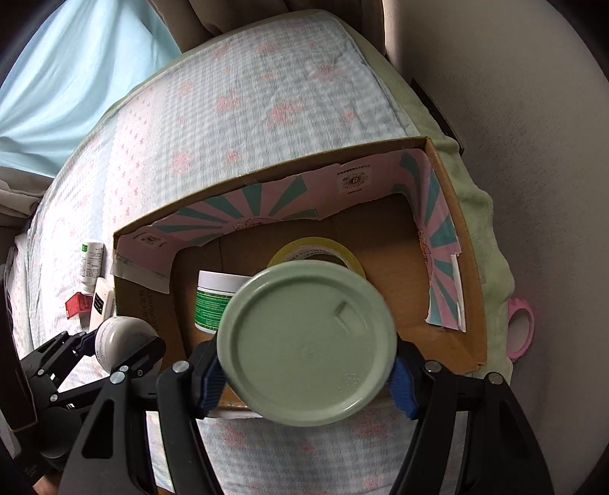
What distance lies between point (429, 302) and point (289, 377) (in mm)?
177

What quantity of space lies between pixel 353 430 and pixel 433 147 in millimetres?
286

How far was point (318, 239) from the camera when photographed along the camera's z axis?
0.202 metres

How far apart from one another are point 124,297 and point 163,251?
7.8cm

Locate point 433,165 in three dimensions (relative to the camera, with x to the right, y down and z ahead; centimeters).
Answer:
(8.9, -6.7, 13.6)

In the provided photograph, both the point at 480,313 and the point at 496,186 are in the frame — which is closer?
the point at 480,313

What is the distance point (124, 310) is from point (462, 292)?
0.307 meters

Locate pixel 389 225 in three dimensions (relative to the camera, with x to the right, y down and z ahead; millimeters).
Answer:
(86, -35, 225)

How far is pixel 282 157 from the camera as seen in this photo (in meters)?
0.268

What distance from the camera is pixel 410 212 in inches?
8.65

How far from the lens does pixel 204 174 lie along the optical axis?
0.288m

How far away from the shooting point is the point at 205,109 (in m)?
0.306

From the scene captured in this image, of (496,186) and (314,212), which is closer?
(314,212)

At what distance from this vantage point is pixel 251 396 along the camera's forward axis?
0.266ft

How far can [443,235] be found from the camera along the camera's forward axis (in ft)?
0.498

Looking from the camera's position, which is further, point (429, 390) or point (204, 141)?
point (204, 141)

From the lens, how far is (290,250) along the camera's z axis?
0.685 ft

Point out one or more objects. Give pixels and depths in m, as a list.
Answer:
- pale green round-lidded jar (308,343): 0.086 m
